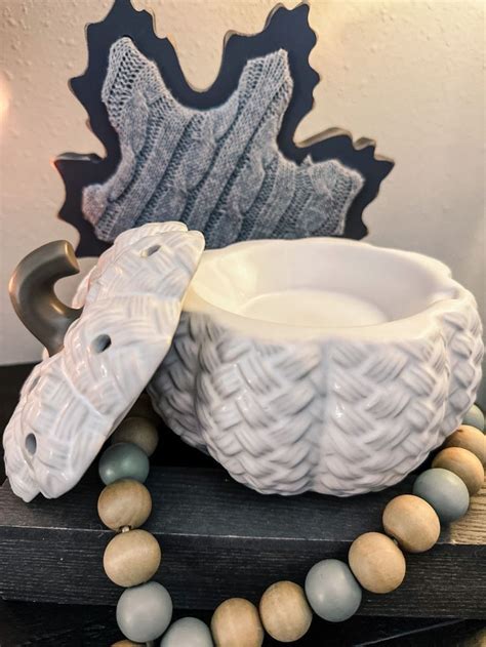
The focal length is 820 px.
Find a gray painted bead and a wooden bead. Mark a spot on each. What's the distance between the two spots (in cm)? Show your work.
Gray painted bead: at (332, 591), depth ≈ 25.7 cm
Wooden bead: at (376, 562), depth ≈ 25.5 cm
Difference in the image plane ≈ 1.7 cm
Depth difference = 25.7 − 25.5 = 0.2 cm
Distance = √(difference in the image plane² + depth difference²) = √(1.7² + 0.2²) = 1.7 cm
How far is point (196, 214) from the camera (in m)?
0.356
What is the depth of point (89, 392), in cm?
24.7
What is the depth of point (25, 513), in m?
0.272
